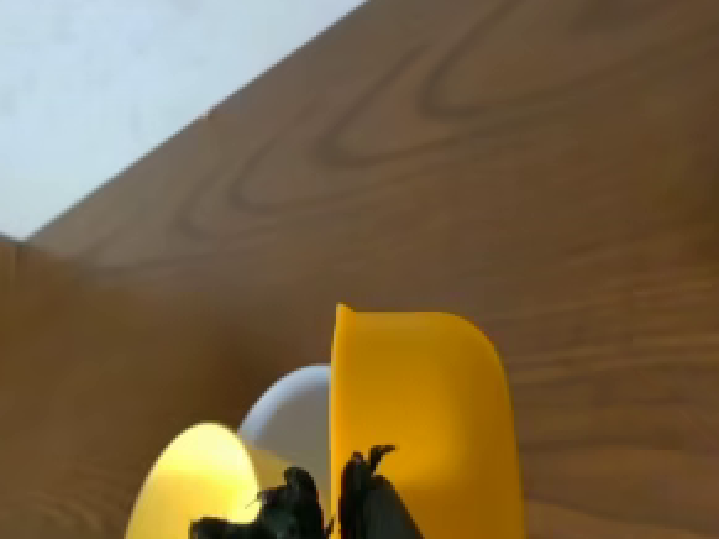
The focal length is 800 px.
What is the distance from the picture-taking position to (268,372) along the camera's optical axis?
48.0 centimetres

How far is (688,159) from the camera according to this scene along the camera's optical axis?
0.997ft

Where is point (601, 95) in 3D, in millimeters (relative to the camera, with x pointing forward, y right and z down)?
(346, 102, -74)

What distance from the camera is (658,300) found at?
0.962ft

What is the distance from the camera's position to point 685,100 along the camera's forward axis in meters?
0.314

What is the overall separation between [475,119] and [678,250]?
0.466 ft

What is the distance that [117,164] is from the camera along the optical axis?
81.4 centimetres

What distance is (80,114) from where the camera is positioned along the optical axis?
726 millimetres

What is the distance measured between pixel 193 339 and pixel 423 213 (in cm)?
22.9

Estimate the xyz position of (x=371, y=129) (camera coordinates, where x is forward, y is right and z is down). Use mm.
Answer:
(479, 7, -83)

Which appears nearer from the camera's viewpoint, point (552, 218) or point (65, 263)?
point (552, 218)

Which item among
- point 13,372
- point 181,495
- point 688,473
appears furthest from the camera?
point 13,372

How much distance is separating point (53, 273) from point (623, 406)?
772mm

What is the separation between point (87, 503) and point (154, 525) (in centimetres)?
28.9

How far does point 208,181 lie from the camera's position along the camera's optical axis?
642 millimetres

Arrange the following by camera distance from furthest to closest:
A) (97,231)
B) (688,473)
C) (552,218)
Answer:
(97,231) → (552,218) → (688,473)

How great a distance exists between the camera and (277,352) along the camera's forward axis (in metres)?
0.478

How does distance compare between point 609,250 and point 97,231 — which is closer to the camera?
point 609,250

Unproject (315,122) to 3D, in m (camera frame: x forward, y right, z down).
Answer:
(0.536, -0.031, -0.099)

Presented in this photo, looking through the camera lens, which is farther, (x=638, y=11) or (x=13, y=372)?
(x=13, y=372)

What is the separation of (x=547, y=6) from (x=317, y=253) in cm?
18.7

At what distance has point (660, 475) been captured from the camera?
0.889ft

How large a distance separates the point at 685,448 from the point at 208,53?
46.4 cm
